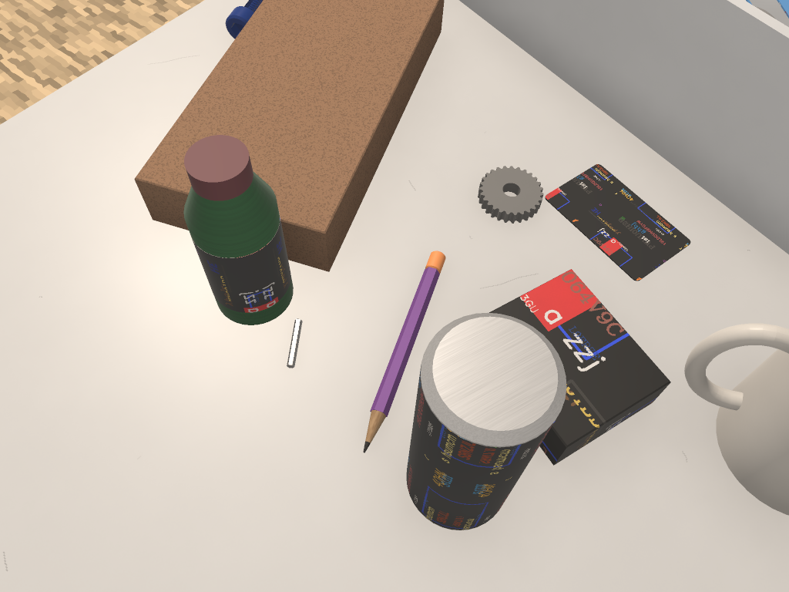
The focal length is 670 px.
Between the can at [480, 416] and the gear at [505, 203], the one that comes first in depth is the can.
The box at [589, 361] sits 35.8 cm from the camera.
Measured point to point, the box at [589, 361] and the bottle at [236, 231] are 19.6 cm apart.
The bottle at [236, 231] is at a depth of 32.6 cm.
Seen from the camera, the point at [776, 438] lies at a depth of 31.8 cm.
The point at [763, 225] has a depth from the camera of 44.0 cm.
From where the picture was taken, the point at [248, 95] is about 44.3 cm away.
